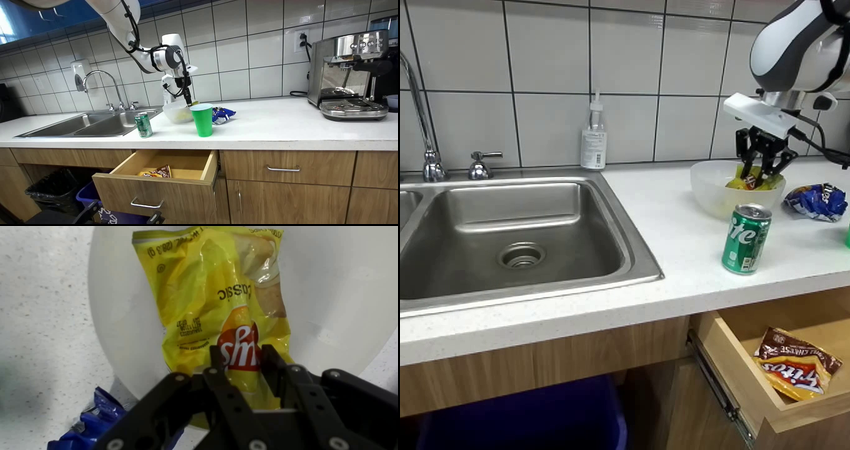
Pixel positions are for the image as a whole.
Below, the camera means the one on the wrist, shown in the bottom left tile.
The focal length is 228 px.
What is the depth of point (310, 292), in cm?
23.4
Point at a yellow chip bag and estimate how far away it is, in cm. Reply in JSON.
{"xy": [192, 297], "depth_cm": 15.1}
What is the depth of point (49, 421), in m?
0.23
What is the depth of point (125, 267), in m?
0.19
